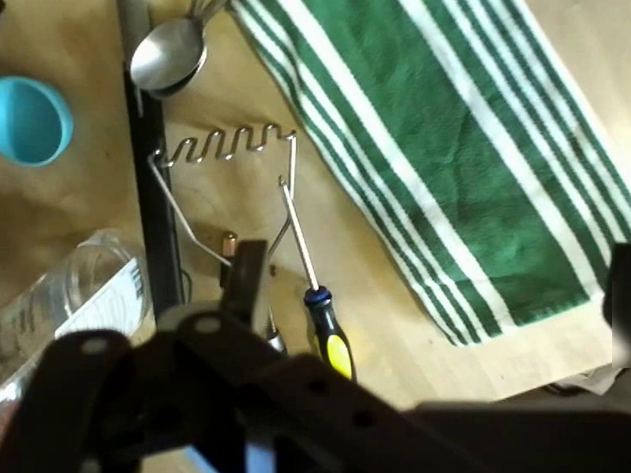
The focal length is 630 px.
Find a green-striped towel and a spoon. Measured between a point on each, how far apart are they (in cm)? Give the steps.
Green-striped towel: pixel (391, 27), depth ≈ 42.2 cm
Spoon: pixel (169, 56), depth ≈ 46.5 cm
Gap in the image plane ≈ 15.8 cm
Depth gap = 46.5 - 42.2 = 4.3 cm
Distance = √(gap in the image plane² + depth gap²) = √(15.8² + 4.3²) = 16.4 cm
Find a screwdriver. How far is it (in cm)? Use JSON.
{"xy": [330, 337], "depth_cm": 52.6}
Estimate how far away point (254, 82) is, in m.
0.471
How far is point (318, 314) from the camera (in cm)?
51.3
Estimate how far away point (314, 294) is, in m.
0.511
